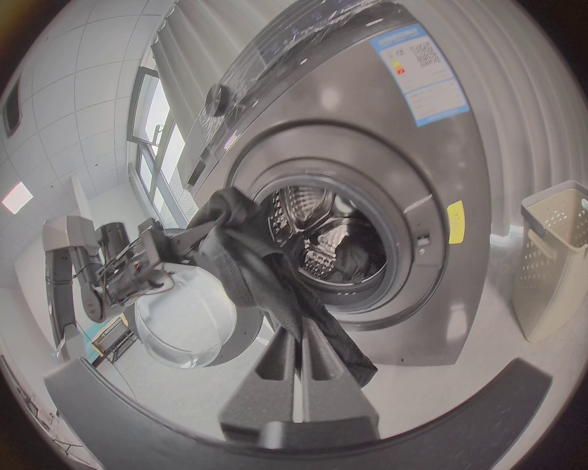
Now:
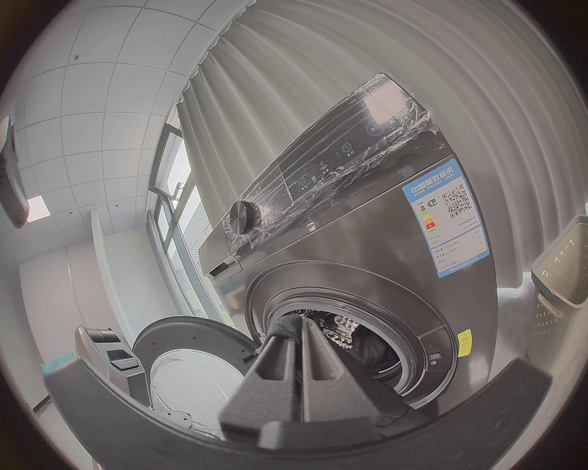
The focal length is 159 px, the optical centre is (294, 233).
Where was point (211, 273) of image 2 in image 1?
[190, 181]
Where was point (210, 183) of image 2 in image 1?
[190, 115]
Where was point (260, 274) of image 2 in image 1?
[236, 158]
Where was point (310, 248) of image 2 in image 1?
[283, 109]
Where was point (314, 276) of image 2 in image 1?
[288, 143]
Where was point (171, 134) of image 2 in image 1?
[146, 76]
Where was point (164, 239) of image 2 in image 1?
[149, 189]
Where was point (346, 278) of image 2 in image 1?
[321, 137]
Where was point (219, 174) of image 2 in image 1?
[199, 104]
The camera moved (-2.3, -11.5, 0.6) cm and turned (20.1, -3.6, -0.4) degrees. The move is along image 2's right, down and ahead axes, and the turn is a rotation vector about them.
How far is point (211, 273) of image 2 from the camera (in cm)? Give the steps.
Same point in image 1: (190, 181)
Lens distortion: too large to triangulate
Depth by eye: about 40.9 cm
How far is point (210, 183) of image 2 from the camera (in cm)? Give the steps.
Same point in image 1: (190, 115)
Lens distortion: too large to triangulate
Depth by eye: about 114.6 cm
